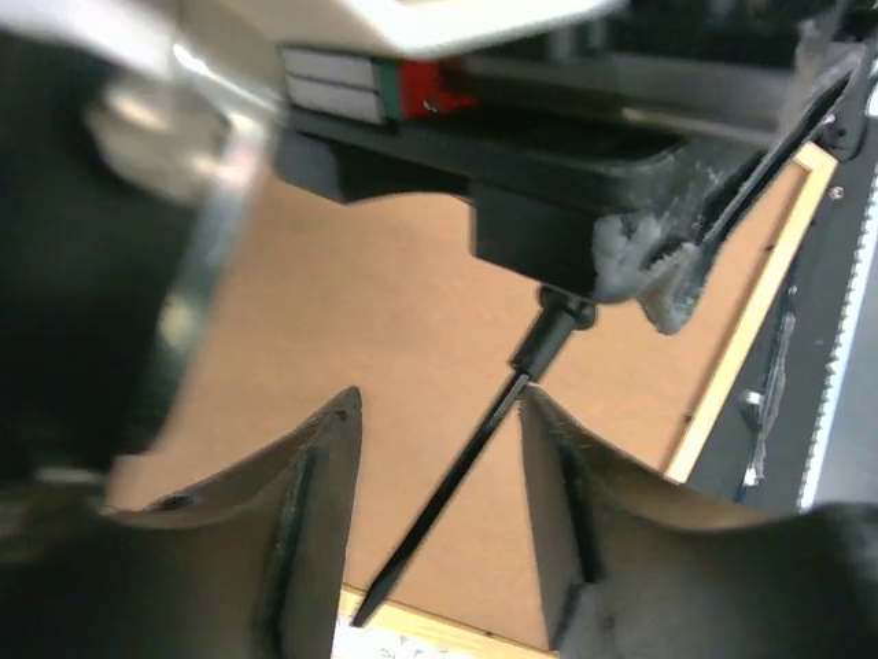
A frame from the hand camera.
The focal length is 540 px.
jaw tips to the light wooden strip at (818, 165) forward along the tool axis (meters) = 0.247
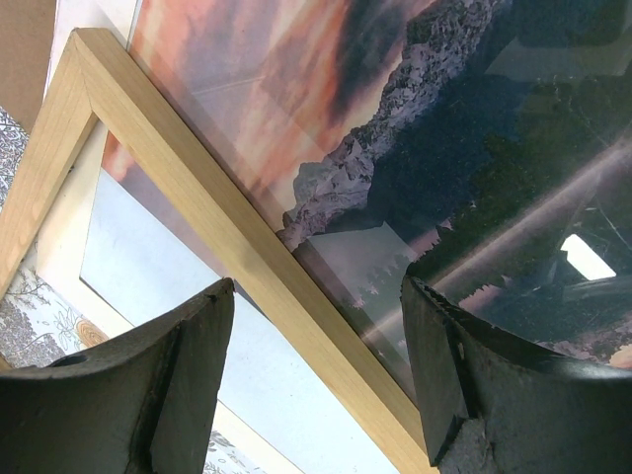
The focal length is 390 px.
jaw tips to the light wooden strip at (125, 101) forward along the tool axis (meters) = 0.054
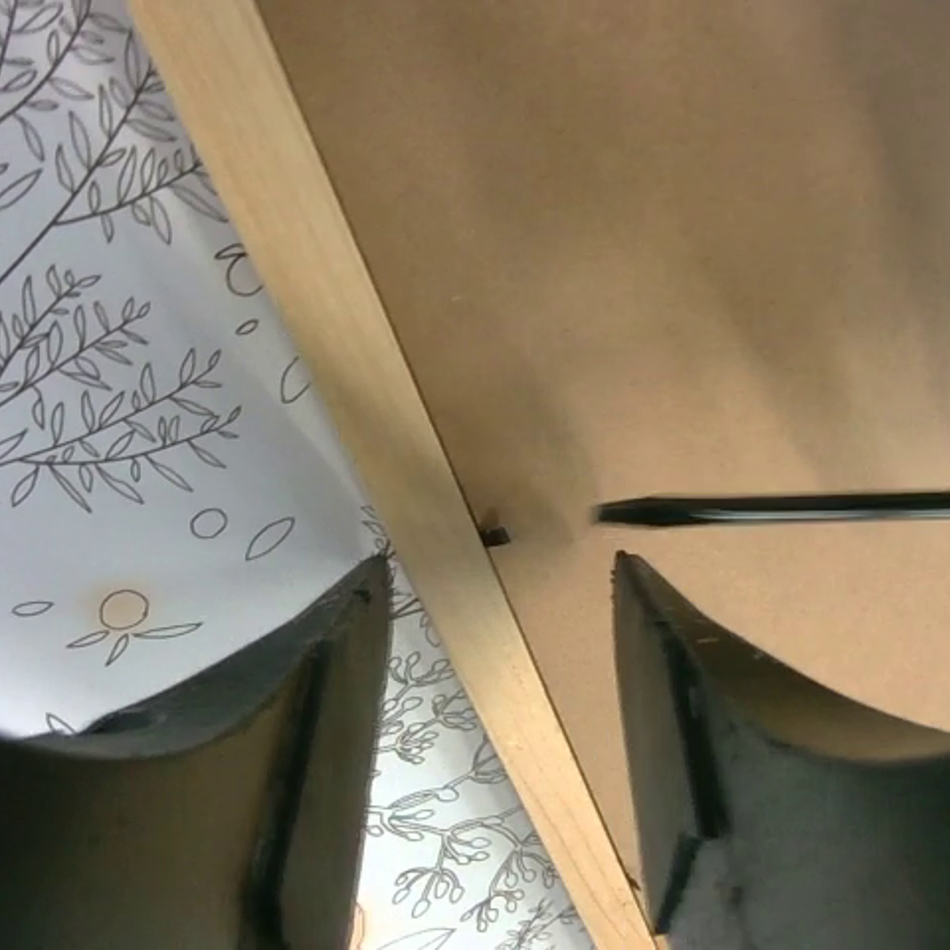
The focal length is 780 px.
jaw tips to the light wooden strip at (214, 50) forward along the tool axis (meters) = 0.031
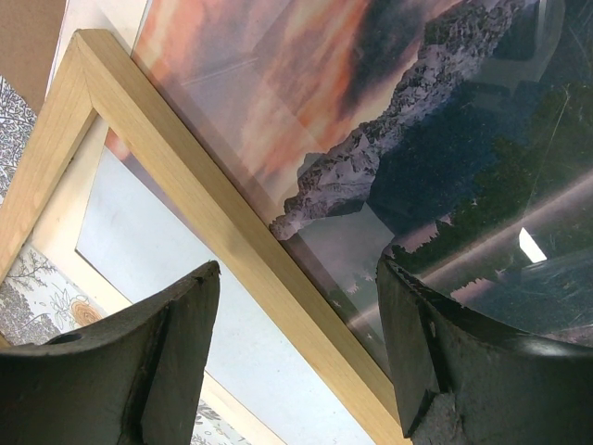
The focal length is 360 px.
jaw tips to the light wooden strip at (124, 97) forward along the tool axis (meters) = 0.052
